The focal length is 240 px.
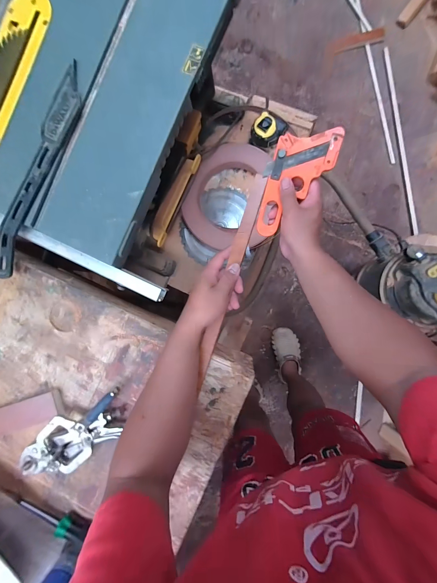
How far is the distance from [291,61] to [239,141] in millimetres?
952

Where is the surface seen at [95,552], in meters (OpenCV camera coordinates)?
(-0.119, 0.252, 0.233)

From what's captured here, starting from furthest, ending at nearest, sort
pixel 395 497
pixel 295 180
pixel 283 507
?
pixel 295 180, pixel 283 507, pixel 395 497

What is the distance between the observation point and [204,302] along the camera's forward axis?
1.200ft

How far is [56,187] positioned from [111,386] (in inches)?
14.66

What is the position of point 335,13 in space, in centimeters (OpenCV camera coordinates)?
(56.9, -134.7, 116.9)

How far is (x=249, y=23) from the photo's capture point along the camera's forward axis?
1272 mm

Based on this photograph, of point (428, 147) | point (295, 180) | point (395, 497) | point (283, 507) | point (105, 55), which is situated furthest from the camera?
point (428, 147)

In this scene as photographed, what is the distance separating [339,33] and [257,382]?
178.0cm

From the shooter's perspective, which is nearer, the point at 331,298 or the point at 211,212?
the point at 331,298

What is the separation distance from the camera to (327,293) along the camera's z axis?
354 mm

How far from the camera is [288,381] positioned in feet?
3.604

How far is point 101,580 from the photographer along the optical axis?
0.683 ft

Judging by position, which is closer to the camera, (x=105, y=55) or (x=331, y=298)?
(x=331, y=298)

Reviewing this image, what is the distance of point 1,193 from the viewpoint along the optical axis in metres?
0.441

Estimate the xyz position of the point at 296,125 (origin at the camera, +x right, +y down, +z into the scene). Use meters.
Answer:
(0.219, -0.463, 0.673)

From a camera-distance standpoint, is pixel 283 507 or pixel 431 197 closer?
pixel 283 507

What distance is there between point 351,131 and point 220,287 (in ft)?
4.315

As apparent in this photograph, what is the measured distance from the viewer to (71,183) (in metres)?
0.430

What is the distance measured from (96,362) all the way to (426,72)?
5.973ft

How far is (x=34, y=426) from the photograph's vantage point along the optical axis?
0.441m

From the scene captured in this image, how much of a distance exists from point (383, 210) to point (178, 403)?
1346 millimetres

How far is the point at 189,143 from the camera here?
650mm
